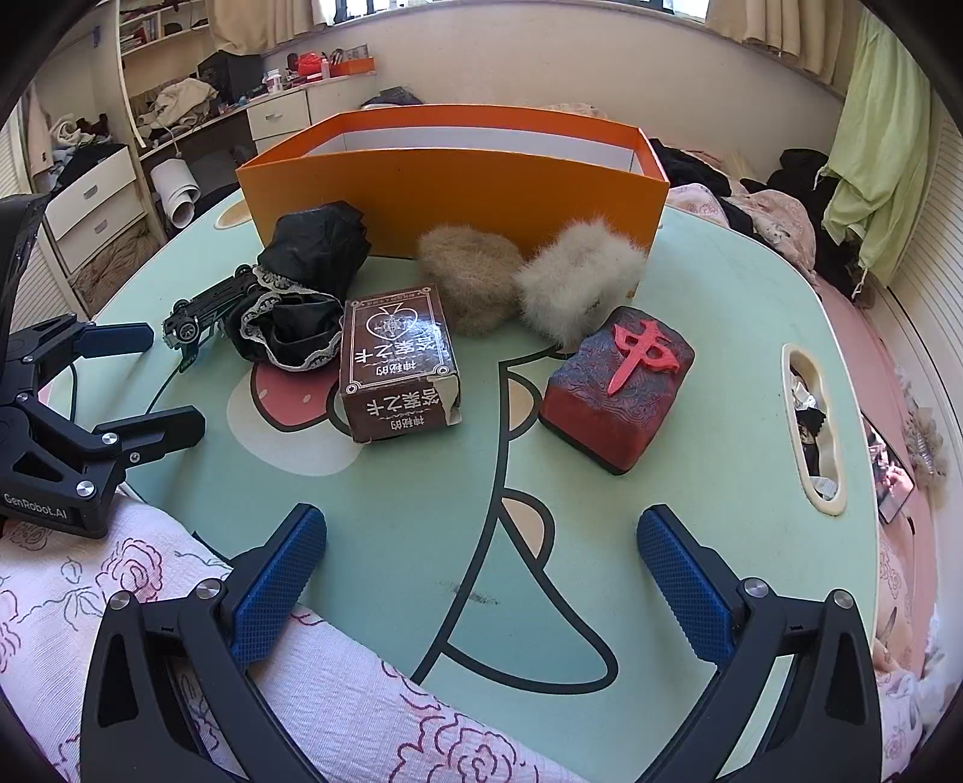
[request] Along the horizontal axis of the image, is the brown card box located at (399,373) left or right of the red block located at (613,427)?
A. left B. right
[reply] A
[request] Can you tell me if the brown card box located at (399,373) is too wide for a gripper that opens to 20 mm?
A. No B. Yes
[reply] B
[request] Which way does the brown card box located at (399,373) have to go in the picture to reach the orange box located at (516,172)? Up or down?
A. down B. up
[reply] B
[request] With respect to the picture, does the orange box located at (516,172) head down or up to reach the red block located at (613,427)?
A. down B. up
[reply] A
